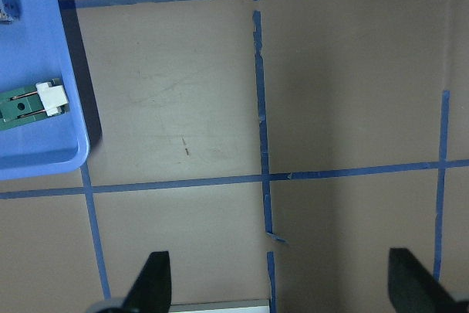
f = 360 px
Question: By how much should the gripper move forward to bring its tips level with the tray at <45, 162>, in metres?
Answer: It's 0.288 metres.

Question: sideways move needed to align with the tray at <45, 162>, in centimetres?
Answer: 27.1 centimetres left, more or less.

